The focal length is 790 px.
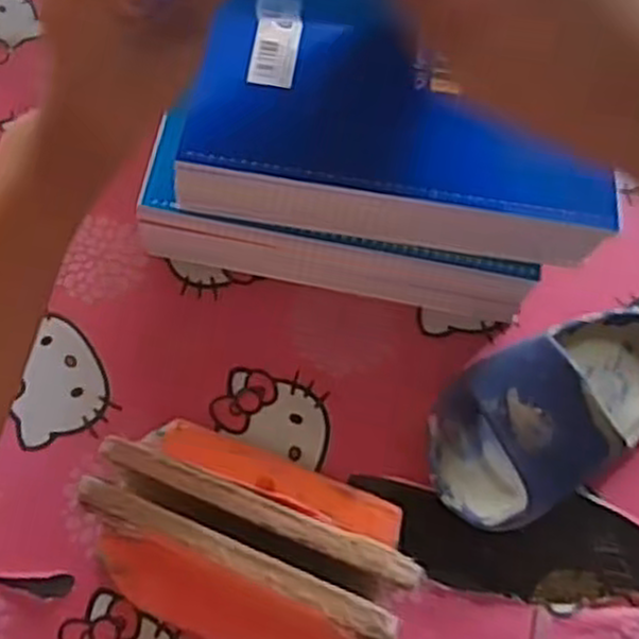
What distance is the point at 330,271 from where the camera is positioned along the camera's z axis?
55.2 centimetres

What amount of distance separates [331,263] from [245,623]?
8.73 inches

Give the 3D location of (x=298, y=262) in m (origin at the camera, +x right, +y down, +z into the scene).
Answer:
(-0.016, -0.042, 0.551)

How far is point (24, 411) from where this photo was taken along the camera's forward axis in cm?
50.0

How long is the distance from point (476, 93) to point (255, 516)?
9.15 inches

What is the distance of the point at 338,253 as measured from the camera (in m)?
0.55

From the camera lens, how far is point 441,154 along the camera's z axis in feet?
1.48

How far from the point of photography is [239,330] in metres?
0.53

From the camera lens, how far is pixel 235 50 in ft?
1.53

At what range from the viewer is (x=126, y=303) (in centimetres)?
52.9

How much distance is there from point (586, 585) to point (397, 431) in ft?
0.43

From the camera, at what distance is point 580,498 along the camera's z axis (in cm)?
53.0

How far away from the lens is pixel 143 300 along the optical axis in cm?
53.0

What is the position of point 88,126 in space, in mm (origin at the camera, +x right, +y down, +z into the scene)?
(-93, -78, 301)

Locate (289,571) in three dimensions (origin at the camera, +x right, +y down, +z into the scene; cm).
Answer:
(-1.6, 10.8, 38.6)

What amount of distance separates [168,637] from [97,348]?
0.17 metres
